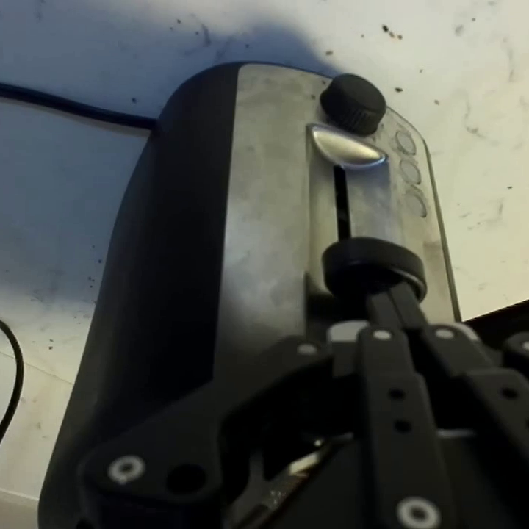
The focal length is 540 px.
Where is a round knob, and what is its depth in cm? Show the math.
Location: (352, 98)
Edge pixels: (328, 86), (379, 122)
Span in pixels = sqrt((379 - 328)^2 + (122 - 86)^2) = 62 px
Real span ≈ 2.7 cm
Depth = focal length * real span / span in pixels = 540 * 2.7 / 62 = 23.5 cm
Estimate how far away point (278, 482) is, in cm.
11.5
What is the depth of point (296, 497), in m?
0.08
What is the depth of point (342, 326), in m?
0.15
